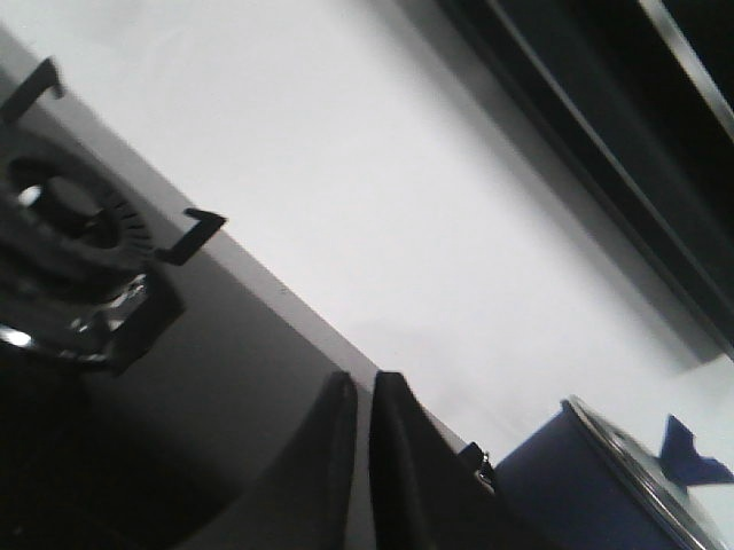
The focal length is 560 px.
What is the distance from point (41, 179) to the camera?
315mm

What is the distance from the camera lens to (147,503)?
251 millimetres

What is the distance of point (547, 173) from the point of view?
0.609m

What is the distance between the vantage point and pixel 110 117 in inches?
21.35

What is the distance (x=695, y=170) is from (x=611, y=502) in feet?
1.143

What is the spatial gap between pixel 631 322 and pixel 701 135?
250mm

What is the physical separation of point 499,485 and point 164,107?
0.443 metres

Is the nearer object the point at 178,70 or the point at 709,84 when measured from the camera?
the point at 709,84

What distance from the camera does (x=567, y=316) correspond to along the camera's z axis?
0.670 m

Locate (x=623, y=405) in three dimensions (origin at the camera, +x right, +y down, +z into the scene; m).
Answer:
(0.322, 0.193, 0.719)

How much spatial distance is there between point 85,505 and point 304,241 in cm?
39.6

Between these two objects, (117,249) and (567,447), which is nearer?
(117,249)

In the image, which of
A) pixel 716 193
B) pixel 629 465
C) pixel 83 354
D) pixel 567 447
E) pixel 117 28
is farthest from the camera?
pixel 716 193

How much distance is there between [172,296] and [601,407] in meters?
0.620

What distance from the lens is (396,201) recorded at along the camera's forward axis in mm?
600

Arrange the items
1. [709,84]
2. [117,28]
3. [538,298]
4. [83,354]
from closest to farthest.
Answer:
[83,354] < [709,84] < [117,28] < [538,298]

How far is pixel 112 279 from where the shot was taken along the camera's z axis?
0.301m

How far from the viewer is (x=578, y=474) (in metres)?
0.373

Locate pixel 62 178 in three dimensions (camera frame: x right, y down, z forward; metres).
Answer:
(-0.171, -0.042, 0.320)

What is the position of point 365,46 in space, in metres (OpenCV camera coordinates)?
(-0.002, -0.197, 0.543)

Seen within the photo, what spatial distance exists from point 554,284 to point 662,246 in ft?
0.393

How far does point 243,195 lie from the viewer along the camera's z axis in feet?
1.902

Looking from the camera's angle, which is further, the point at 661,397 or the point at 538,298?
the point at 661,397
